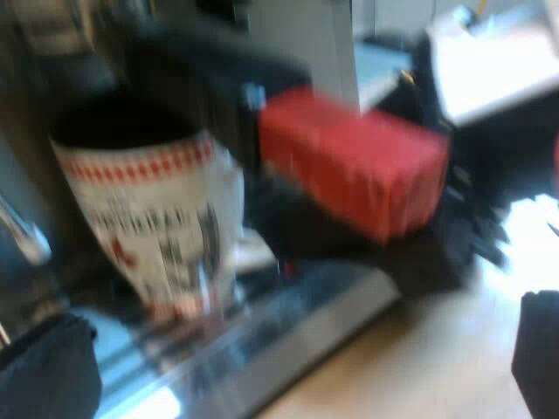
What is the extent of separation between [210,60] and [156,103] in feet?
0.102

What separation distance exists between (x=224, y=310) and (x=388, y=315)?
0.377ft

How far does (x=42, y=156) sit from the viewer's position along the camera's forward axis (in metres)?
0.278

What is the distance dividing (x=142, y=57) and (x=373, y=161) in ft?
0.320

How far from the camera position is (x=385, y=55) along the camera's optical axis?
47.9 centimetres

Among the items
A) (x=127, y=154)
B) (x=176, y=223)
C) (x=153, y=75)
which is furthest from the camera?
(x=176, y=223)

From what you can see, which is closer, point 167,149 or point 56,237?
point 167,149

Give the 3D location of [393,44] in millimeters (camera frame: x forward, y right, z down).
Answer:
(637, 128, -213)

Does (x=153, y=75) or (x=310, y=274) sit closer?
(x=153, y=75)

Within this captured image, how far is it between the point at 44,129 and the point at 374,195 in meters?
0.214

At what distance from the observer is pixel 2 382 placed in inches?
3.39

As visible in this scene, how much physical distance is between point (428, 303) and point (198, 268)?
164 mm

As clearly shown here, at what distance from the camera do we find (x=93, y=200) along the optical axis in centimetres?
22.1

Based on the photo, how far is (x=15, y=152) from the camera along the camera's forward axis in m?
0.269

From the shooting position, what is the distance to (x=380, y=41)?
0.632m

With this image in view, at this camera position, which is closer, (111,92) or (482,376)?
(111,92)

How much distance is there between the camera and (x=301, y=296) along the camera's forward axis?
28.6 cm

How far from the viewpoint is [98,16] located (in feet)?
0.631

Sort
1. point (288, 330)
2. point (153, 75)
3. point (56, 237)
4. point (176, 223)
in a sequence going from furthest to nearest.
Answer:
1. point (56, 237)
2. point (288, 330)
3. point (176, 223)
4. point (153, 75)

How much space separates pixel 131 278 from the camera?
0.258m

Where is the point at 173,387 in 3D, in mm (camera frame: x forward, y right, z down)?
(242, -51, 75)

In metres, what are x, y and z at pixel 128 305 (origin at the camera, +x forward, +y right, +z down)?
(0.284, -0.084, 0.044)

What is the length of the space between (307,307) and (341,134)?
0.168m
